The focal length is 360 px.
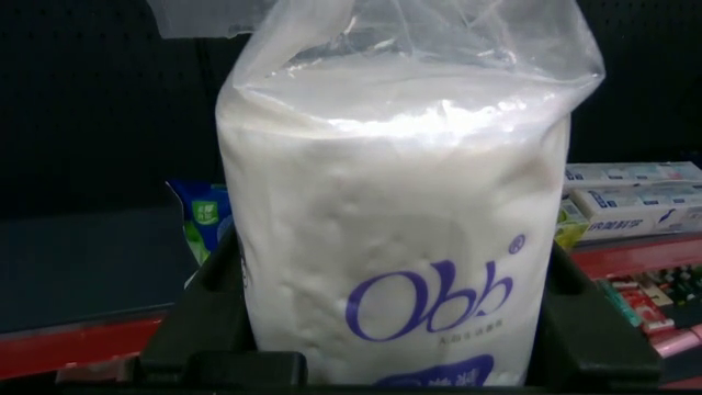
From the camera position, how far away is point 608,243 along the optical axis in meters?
0.447

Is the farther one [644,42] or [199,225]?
[644,42]

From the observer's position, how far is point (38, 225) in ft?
1.334

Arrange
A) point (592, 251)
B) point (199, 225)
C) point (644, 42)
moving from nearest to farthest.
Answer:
point (199, 225) < point (592, 251) < point (644, 42)

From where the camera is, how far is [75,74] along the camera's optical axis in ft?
1.533

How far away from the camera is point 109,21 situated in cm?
44.1

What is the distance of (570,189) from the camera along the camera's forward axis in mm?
430

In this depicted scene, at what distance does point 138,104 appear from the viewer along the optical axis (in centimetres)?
50.3

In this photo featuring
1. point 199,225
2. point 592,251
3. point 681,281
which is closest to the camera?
point 199,225

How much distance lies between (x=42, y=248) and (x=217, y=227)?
0.728 feet

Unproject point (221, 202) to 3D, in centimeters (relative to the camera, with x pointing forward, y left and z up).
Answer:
(31.6, 11.0, -0.4)

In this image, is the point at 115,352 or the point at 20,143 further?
the point at 20,143

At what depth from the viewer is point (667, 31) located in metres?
0.606

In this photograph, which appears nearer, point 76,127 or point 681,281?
point 76,127

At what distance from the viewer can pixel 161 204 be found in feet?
1.448

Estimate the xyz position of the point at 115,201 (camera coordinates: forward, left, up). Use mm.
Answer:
(440, 280, -4)

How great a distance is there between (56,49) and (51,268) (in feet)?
0.897

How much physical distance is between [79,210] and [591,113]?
820mm

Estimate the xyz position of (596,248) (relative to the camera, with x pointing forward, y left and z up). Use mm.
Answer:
(437, -302, -61)

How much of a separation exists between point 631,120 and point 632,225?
384 millimetres

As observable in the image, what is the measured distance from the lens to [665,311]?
2.887 feet

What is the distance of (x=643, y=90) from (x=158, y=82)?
32.49 inches
